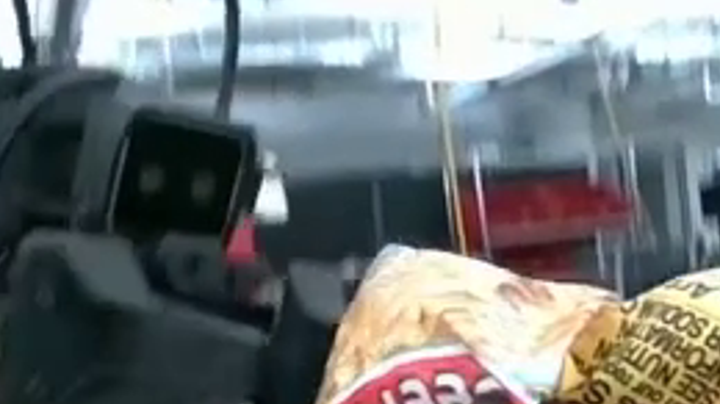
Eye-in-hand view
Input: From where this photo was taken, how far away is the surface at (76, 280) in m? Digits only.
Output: 0.25
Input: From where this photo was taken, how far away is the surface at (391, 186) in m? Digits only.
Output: 4.80
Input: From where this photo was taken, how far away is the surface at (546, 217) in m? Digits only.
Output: 4.85
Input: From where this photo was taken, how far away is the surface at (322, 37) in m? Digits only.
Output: 4.96
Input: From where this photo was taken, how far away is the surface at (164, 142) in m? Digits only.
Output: 0.30
